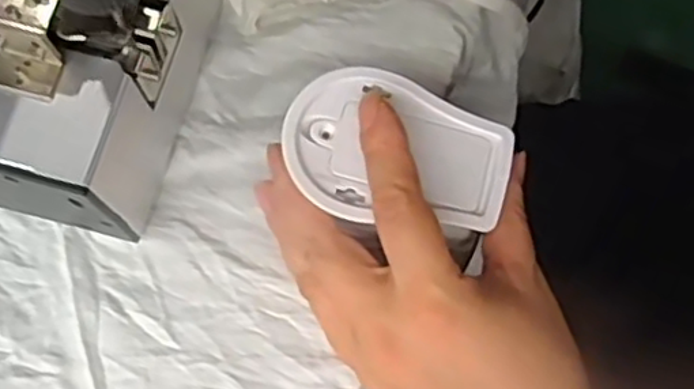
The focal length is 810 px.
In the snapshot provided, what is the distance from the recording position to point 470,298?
28.7 cm

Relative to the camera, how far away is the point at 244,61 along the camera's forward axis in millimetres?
382

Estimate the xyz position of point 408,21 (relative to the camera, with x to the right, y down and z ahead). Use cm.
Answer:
(2.9, -8.2, 38.3)

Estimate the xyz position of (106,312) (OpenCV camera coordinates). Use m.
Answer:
(-0.104, 0.051, 0.349)

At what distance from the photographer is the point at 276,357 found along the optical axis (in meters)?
0.344

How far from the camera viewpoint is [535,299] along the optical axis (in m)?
0.307

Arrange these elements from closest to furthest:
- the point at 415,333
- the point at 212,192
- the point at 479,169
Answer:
the point at 415,333 → the point at 479,169 → the point at 212,192

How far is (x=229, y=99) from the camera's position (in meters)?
0.379

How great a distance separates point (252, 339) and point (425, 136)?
114mm

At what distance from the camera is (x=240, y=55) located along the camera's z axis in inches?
15.03

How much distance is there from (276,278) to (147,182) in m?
0.073

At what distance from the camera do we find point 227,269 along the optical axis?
0.356 m

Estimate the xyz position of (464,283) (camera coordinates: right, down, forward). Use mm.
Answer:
(42, 32, 288)

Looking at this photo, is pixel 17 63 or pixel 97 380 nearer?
pixel 17 63

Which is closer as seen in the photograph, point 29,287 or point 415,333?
point 415,333

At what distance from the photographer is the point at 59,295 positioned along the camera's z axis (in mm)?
352

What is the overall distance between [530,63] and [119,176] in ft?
2.135

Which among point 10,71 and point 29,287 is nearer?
point 10,71

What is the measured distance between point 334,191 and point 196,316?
8.9 cm

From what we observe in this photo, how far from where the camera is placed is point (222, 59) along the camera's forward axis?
38.1 centimetres

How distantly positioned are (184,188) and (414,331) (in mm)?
134

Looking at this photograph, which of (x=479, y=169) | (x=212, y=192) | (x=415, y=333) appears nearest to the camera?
(x=415, y=333)

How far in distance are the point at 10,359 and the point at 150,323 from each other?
0.200 ft
